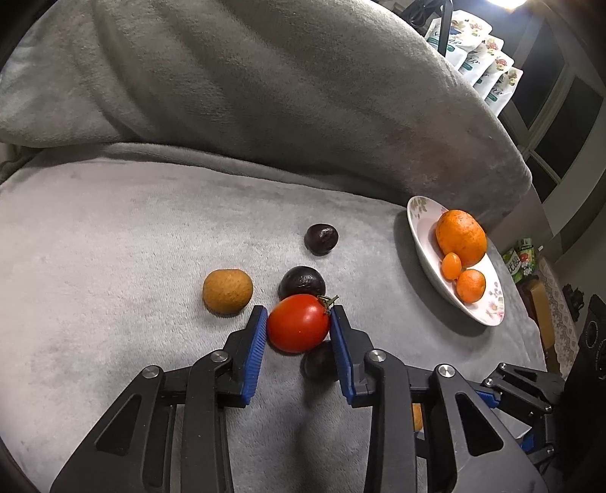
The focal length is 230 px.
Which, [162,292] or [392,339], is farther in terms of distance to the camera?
[392,339]

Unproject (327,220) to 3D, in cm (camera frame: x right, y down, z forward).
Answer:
(2.6, -2.8, 20.5)

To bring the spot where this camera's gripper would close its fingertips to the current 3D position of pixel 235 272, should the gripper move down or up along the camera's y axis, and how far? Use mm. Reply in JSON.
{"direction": "up", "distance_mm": 24}

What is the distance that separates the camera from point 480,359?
169mm

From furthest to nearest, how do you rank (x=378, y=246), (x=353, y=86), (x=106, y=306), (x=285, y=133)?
(x=378, y=246) > (x=285, y=133) > (x=353, y=86) > (x=106, y=306)

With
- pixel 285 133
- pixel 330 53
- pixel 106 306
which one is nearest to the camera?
pixel 106 306

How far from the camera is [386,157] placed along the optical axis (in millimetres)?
214

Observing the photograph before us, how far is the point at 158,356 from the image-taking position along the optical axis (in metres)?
0.09

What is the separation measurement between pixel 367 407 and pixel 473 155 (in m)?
0.32

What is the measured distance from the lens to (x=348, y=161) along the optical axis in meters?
0.22

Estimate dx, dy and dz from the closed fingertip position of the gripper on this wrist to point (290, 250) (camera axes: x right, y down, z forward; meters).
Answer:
(-0.006, -0.036, 0.038)

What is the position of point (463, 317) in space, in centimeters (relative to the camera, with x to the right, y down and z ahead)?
(17.9, 7.1, 19.9)

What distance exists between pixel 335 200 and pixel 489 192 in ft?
1.03

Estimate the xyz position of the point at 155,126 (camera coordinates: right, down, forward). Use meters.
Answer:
(-0.123, -0.108, 0.152)

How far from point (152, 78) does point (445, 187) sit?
36.4cm

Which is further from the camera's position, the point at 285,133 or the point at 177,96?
the point at 285,133

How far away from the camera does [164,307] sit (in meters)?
0.11

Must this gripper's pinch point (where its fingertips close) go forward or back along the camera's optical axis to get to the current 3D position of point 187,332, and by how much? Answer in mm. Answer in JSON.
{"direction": "back", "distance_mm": 23}

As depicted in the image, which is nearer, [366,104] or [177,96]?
[177,96]

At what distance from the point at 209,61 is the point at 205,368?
0.608ft

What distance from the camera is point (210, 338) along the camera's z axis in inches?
4.36

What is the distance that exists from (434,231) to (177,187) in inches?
11.46

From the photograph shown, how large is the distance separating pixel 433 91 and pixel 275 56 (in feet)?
0.48

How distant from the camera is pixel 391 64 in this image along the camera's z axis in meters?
0.13

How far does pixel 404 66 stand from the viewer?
5.25 inches

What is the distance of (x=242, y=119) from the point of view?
16.6 cm

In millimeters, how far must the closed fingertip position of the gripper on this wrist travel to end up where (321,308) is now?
19
